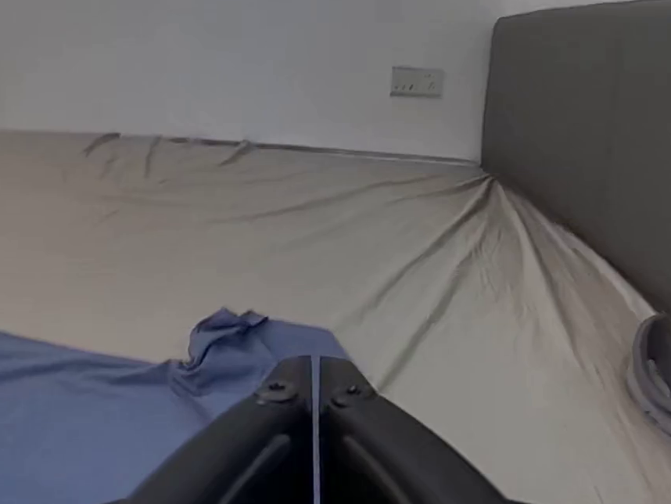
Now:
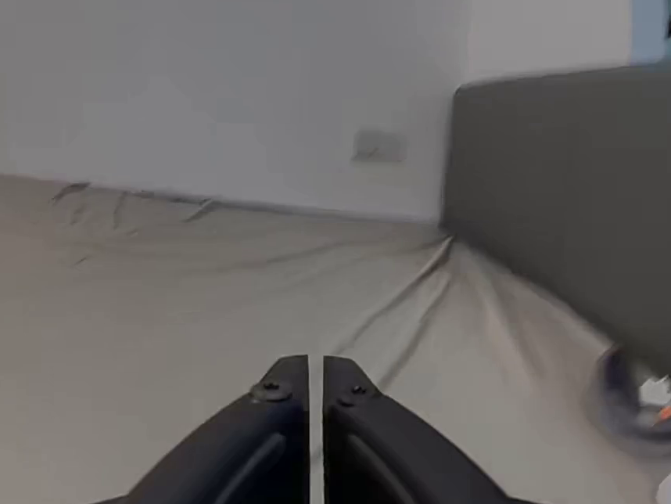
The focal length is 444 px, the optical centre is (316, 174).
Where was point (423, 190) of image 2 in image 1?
[462, 127]
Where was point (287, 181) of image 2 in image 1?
[320, 121]
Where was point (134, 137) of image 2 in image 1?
[162, 84]
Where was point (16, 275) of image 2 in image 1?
[42, 238]
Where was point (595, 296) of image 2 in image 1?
[638, 254]
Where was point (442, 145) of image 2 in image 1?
[481, 81]
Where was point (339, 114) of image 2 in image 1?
[372, 50]
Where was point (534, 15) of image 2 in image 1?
out of view
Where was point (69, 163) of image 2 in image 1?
[99, 115]
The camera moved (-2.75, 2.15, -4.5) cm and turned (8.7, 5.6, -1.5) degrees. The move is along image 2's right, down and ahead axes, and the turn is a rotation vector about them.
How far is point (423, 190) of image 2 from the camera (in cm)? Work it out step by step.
Match in image 1: (462, 127)
Lens distortion: small
With the camera's turn undone = (462, 127) rotated by (-8.7, -5.6, 1.5) degrees = (415, 198)
Shift in x = 415 - 423 = -8 px, too small to triangulate
Estimated depth ≈ 152.1 cm
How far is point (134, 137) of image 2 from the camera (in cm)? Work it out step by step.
Match in image 1: (162, 84)
Lens distortion: too large to triangulate
Estimated depth ≈ 144.3 cm
